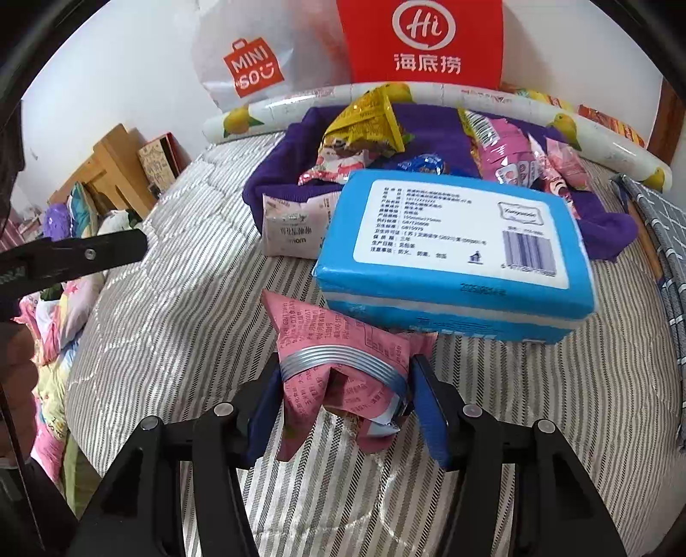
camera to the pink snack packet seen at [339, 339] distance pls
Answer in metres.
Around 0.094 metres.

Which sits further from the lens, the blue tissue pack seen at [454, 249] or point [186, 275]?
My answer is point [186, 275].

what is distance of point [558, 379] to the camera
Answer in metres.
Depth: 0.126 metres.

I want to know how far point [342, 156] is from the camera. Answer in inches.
Approximately 9.3 inches.

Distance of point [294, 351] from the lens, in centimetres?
Maybe 9.6 centimetres.

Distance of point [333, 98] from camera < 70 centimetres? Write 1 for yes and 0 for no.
1

